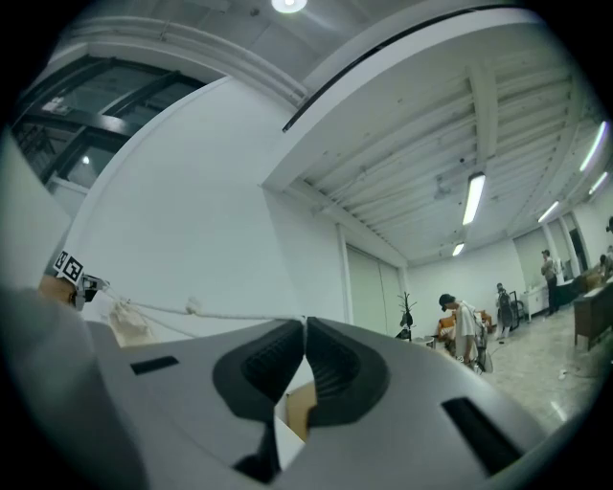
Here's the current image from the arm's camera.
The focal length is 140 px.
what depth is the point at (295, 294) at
Around 113.5 centimeters.

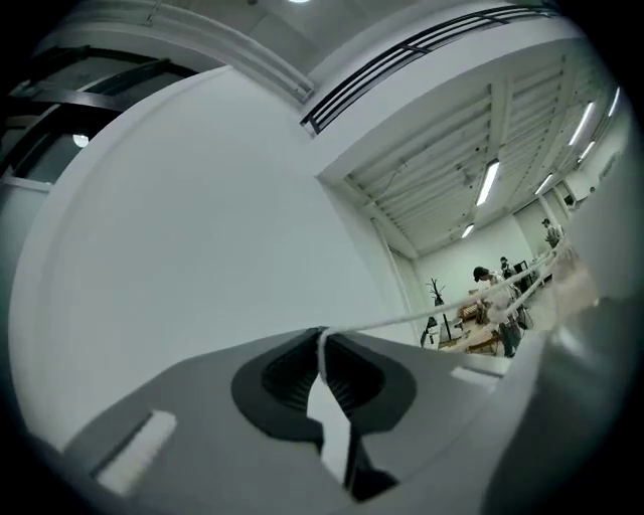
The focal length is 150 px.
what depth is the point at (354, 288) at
Around 83.9 centimeters.

